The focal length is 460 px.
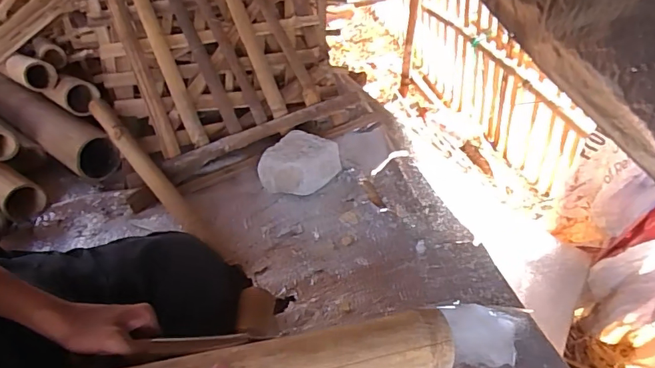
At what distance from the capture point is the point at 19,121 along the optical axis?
3.388 feet

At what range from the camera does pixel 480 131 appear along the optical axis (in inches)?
78.29

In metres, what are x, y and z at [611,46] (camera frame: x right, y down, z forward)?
(0.574, -0.278, 0.937)

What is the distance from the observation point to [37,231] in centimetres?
88.2

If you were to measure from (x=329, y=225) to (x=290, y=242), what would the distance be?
0.081 m

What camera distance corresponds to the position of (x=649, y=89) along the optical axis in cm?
85.1

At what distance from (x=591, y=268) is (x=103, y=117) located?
1188 mm

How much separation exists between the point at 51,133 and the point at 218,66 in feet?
1.236

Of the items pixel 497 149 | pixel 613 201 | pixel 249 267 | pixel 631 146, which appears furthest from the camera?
pixel 497 149

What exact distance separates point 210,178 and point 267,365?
20.53 inches

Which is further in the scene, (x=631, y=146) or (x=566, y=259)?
(x=566, y=259)

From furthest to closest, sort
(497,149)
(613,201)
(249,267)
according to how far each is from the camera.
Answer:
(497,149)
(613,201)
(249,267)

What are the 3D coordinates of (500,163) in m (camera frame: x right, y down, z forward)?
(0.671, -0.081, 1.800)

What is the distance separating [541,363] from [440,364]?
0.155m

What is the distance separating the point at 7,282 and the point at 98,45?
744 mm

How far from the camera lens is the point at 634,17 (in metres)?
0.883

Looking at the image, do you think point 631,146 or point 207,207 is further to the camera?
point 631,146

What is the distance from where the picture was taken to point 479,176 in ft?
5.475

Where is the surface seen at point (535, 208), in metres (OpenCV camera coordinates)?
(0.687, 0.080, 1.531)

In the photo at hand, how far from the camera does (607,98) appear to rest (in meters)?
1.004

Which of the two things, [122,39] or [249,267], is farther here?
[122,39]

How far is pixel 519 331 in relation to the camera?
2.241 ft

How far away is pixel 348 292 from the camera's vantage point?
75.4cm
